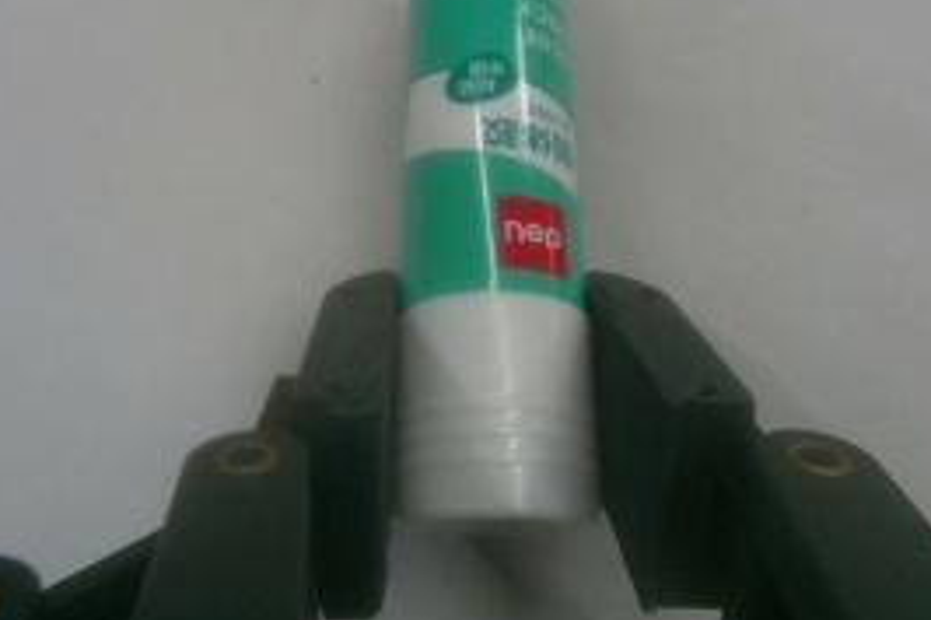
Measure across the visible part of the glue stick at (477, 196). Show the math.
True span ≈ 1.9 cm
Edges: (407, 196), (575, 196)
Apparent span = 575 − 407 = 168 px
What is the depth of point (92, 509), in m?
0.108
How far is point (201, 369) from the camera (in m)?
0.116
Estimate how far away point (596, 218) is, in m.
0.125
